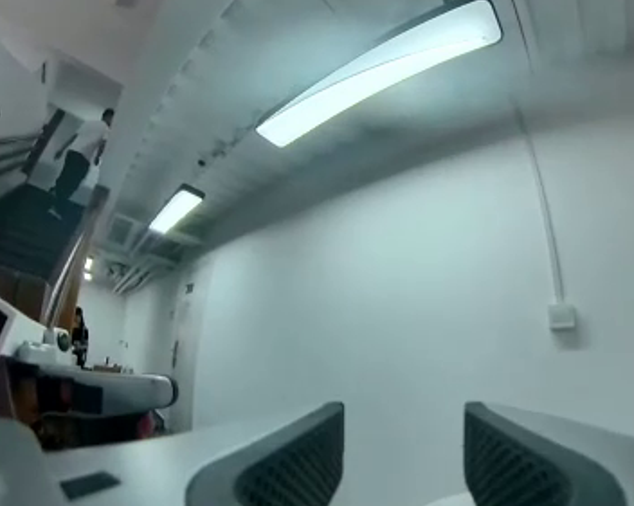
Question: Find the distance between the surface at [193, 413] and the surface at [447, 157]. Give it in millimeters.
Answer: 3052 millimeters

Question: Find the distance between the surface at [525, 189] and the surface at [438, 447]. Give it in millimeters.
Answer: 1134 millimeters

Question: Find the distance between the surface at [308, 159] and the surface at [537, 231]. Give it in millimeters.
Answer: 1726 millimeters

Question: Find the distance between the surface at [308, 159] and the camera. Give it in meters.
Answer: 2.134 meters

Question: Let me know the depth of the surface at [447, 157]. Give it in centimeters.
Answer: 124.3 centimeters

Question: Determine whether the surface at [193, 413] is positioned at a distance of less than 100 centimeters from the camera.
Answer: no

